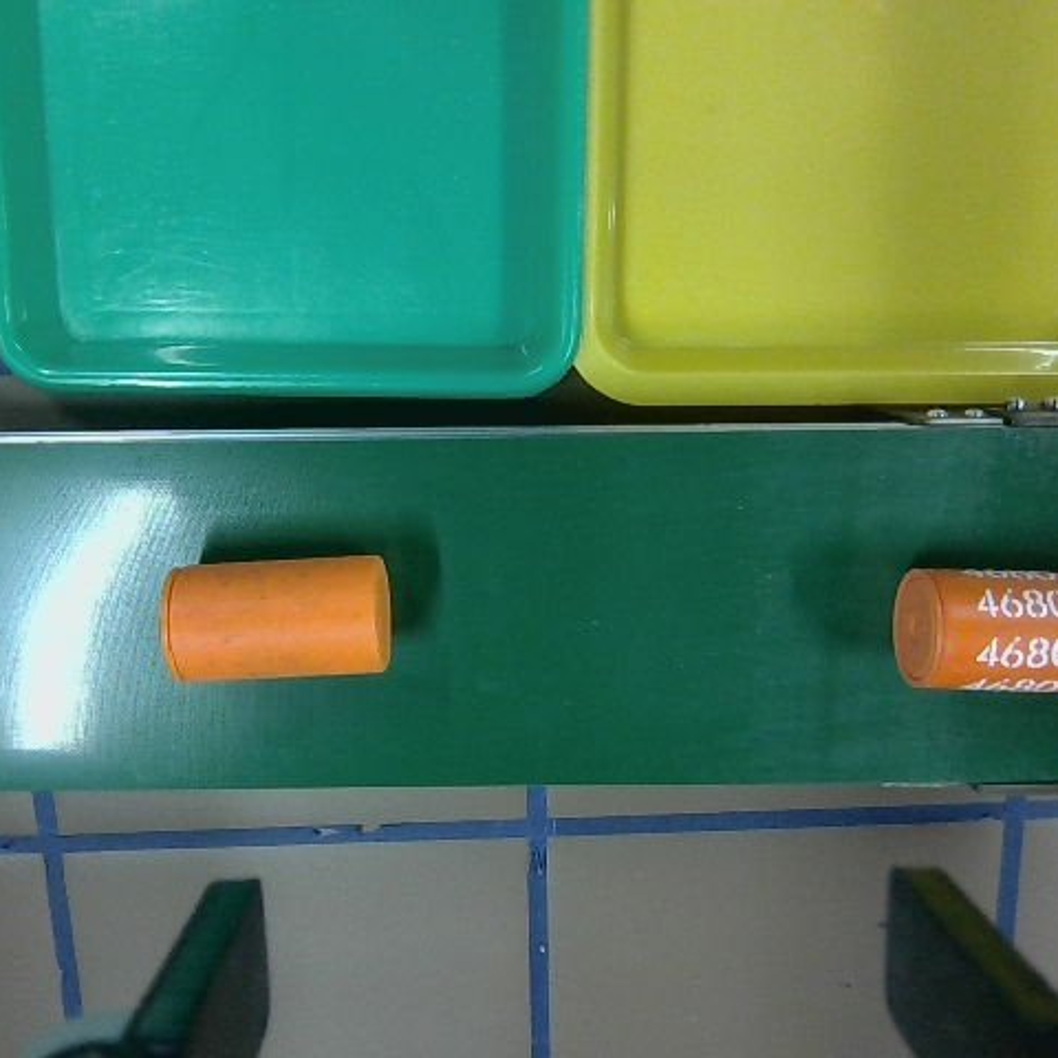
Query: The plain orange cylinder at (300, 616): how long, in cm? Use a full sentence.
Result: The overall length of the plain orange cylinder at (300, 616) works out to 8.7 cm.
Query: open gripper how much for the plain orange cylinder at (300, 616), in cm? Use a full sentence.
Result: From the image, the width of the plain orange cylinder at (300, 616) is estimated at 4.5 cm.
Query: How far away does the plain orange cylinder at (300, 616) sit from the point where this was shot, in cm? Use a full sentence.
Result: The camera sees the plain orange cylinder at (300, 616) at a depth of 38.6 cm.
